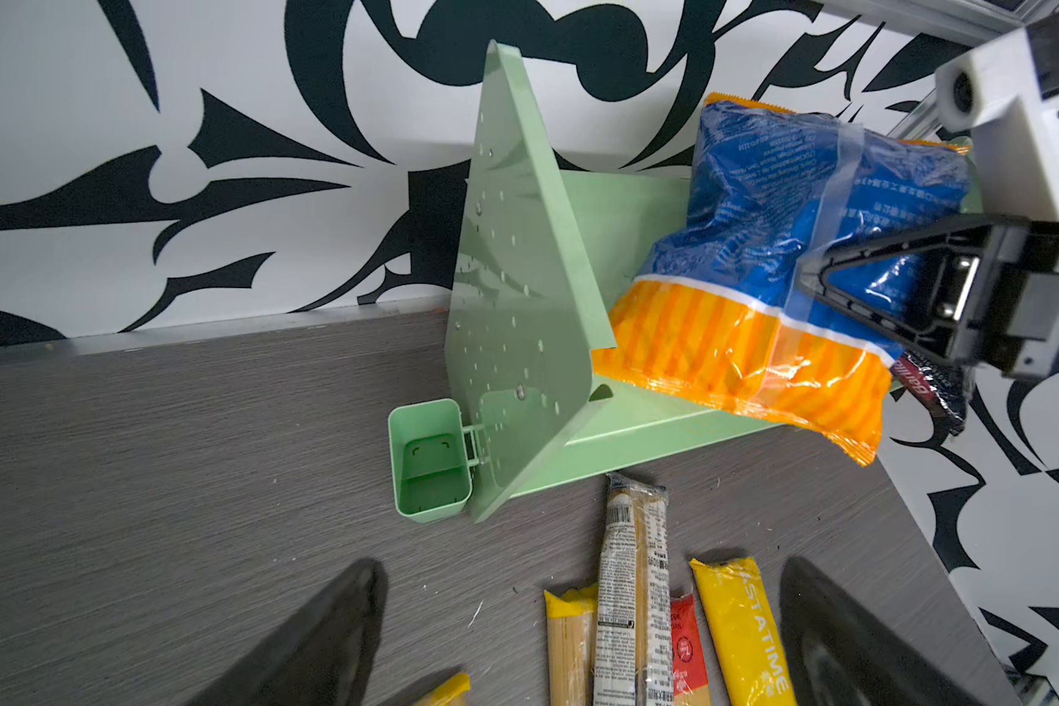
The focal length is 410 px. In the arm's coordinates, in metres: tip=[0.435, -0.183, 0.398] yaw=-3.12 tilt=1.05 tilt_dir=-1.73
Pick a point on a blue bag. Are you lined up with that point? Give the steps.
Blue bag: pixel (768, 254)
Going straight down, the gripper lands at: (455, 617)
Gap right in the picture ≈ 0.113 m
Gap up in the picture ≈ 0.149 m
Picture right, in the arm's axes = (cos(yaw), sin(yaw)) = (cos(-3.12), sin(-3.12)) = (-1.000, -0.022)
Picture up, in the arm's axes = (-sin(yaw), cos(yaw)) = (0.022, -1.000)
Move = gap right × picture right + gap up × picture up = 0.113 × (-1.000, -0.022) + 0.149 × (0.022, -1.000) = (-0.110, -0.151) m
Goal = tip + move = (0.435, -0.183) + (-0.110, -0.151) = (0.325, -0.334) m
Length of the move = √((-0.110)² + (-0.151)²) = 0.187 m
Lined up (within 0.02 m)? 0.187 ≥ 0.02, so no
